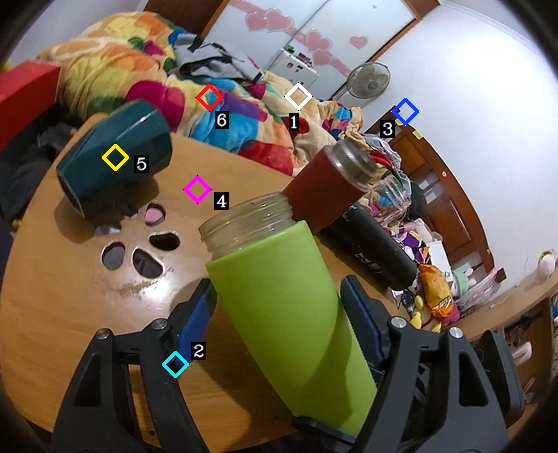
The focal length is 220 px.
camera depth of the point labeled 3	1.330 metres
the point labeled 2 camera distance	0.058 metres
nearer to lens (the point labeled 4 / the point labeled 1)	the point labeled 4
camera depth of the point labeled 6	0.392 metres
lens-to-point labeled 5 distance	0.109 metres
